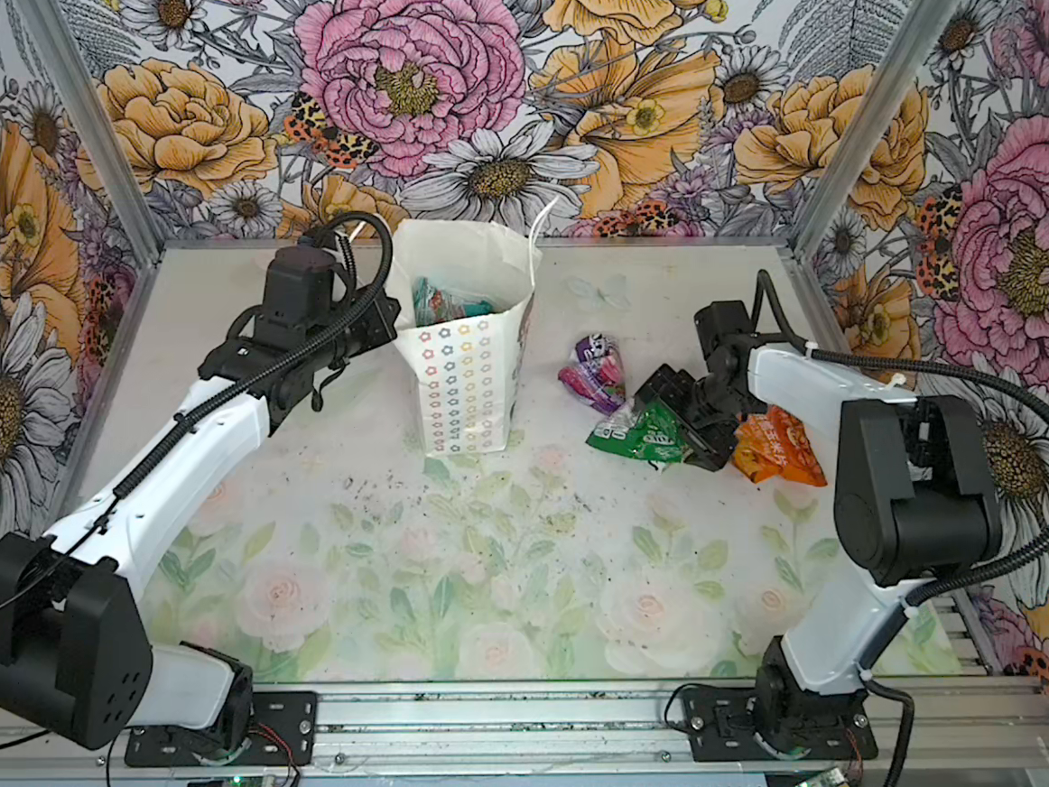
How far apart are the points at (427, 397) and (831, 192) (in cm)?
81.1
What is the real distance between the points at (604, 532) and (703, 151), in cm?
63.8
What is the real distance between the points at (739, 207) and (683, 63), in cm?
33.0
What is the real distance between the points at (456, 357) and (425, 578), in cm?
28.9
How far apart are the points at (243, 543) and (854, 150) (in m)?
1.095
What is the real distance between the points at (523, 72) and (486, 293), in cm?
33.5
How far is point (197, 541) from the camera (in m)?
0.896
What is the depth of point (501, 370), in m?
0.853
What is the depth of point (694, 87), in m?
1.039
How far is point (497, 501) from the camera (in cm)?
92.9
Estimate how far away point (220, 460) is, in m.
0.533
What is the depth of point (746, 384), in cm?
72.2
